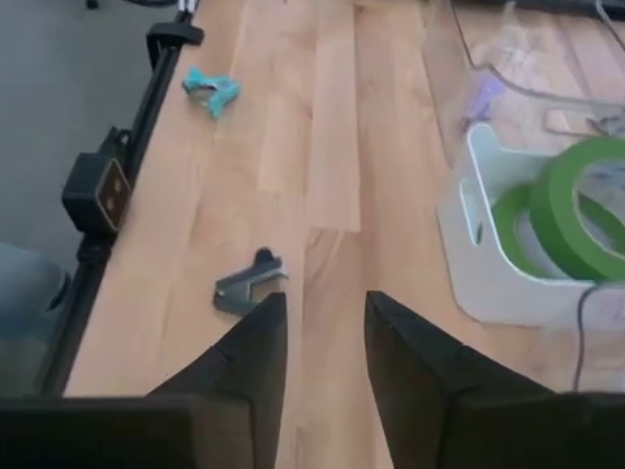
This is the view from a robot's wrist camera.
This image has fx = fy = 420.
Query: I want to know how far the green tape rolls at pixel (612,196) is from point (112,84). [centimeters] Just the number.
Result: 177.7
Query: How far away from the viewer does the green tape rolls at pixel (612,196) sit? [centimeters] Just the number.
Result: 35.6
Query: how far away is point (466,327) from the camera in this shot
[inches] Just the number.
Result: 12.7
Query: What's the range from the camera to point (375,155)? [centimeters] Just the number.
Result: 41.2
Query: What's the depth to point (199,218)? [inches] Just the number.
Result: 13.6
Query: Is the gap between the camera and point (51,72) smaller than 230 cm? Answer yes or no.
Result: Yes.
